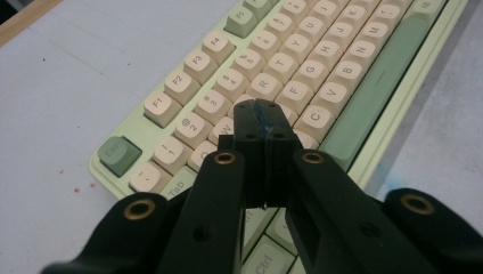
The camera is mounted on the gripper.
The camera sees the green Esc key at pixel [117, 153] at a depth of 14 centimeters.
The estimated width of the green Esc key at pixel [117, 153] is 2 centimeters.
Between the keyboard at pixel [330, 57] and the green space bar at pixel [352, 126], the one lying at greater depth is the keyboard.
